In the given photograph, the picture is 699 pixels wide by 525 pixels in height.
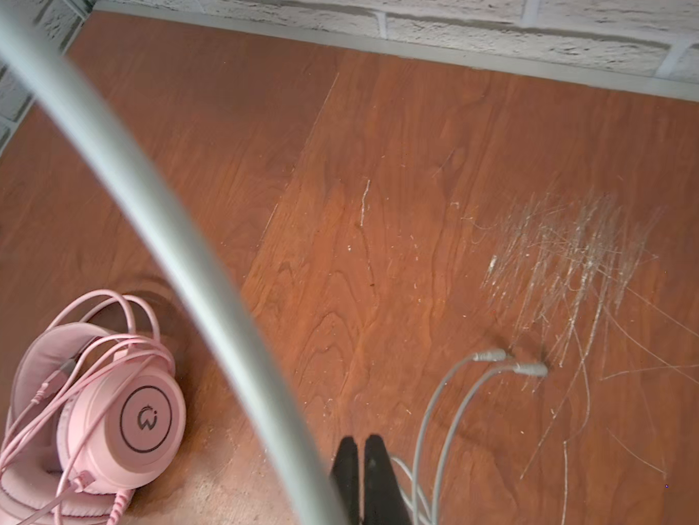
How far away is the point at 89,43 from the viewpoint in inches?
23.67

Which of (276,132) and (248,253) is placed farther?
(276,132)

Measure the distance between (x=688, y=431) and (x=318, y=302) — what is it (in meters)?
0.32

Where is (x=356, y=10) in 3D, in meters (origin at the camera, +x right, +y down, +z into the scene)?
(0.009, -0.302, 0.439)

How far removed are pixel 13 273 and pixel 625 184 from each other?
0.74 meters

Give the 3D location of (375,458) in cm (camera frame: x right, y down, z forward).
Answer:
(0.7, 4.8, 9.0)

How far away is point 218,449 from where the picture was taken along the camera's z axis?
0.35 m

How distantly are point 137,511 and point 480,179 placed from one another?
46.2cm

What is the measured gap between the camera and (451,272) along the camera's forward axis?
0.33 meters

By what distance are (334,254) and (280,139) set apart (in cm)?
16.4

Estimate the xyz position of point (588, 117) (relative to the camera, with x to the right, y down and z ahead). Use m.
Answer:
(0.240, -0.136, 0.337)

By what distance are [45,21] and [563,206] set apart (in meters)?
0.89

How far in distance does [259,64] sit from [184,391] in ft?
1.31

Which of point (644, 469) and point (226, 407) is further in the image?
point (226, 407)

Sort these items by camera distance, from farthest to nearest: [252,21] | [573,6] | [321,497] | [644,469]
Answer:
[252,21] > [573,6] > [644,469] > [321,497]

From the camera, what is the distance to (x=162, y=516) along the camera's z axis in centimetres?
34.2

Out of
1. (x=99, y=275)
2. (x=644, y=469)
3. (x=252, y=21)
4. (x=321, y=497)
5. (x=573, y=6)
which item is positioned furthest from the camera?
(x=252, y=21)

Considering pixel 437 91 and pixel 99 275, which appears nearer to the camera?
pixel 437 91

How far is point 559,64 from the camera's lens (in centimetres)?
38.1

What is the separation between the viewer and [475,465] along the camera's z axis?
0.28 meters

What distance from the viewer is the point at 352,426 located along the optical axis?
318 mm

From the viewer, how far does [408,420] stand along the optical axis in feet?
1.00

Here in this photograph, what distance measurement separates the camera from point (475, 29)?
1.285 feet
